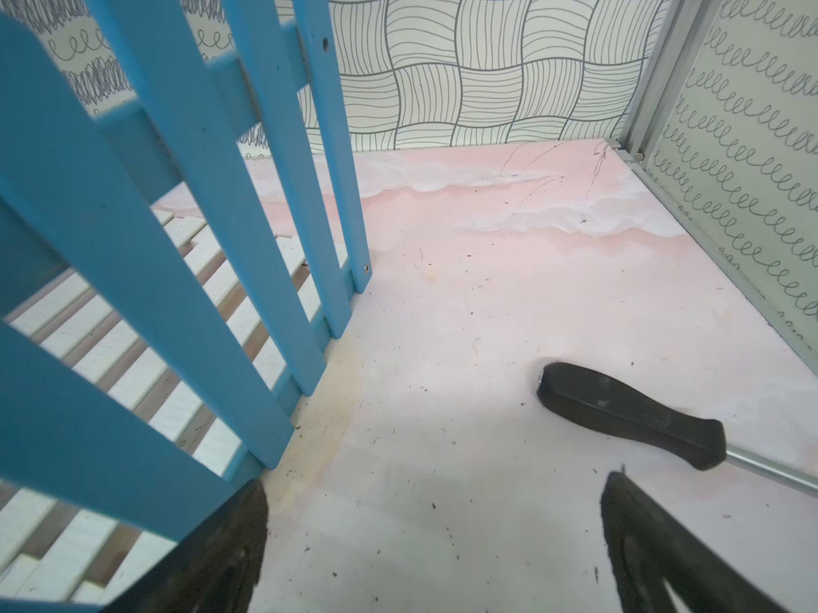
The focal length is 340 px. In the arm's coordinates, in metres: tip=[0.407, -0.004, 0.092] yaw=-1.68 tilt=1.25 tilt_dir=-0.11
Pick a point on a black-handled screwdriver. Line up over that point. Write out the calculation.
Black-handled screwdriver: pixel (578, 392)
Going straight down, the gripper lands at: (429, 558)
Error right in the picture ≈ 0.076 m
Error up in the picture ≈ 0.064 m
Picture right, in the arm's axes = (cos(yaw), sin(yaw)) = (cos(-1.68), sin(-1.68)) = (-0.109, -0.994)
Picture up, in the arm's axes = (-sin(yaw), cos(yaw)) = (0.994, -0.109)
Move = error right · picture right + error up · picture up = 0.076 · (-0.109, -0.994) + 0.064 · (0.994, -0.109) = (0.055, -0.083) m
Goal = tip + move = (0.407, -0.004) + (0.055, -0.083) = (0.462, -0.087) m
Distance to move = √(0.055² + (-0.083)²) = 0.100 m
Lined up before the move (within 0.02 m)? 0.100 ≥ 0.02, so no
